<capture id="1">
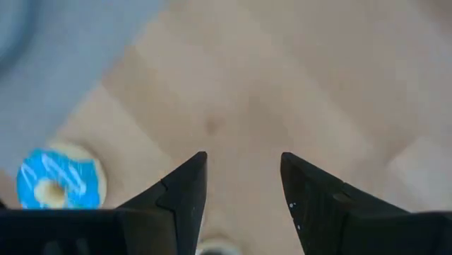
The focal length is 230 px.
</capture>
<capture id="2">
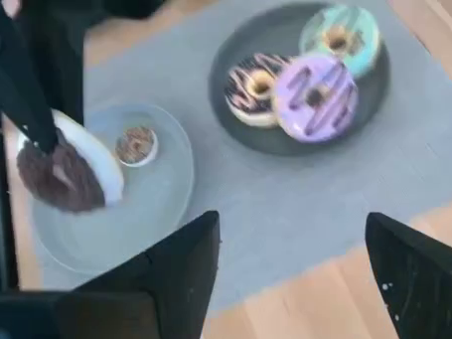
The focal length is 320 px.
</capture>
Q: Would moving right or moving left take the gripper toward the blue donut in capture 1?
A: left
